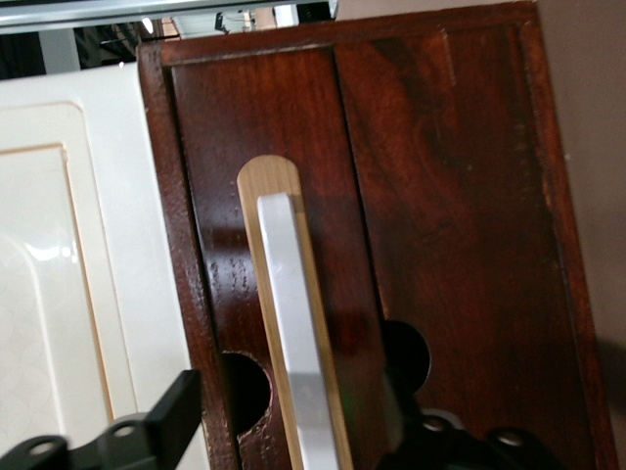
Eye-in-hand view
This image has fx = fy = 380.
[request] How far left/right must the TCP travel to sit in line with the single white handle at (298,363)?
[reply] Right: 0.5 centimeters
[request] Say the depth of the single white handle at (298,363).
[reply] 15.3 centimeters
